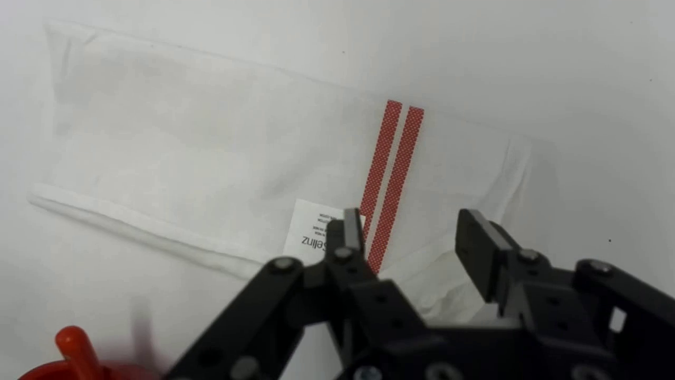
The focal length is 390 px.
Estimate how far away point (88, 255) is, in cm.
32.2
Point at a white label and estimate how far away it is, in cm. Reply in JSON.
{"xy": [312, 214], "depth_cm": 28.0}
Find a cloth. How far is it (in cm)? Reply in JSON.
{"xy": [202, 138], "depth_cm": 29.2}
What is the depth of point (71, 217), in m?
0.318
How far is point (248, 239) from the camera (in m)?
0.295
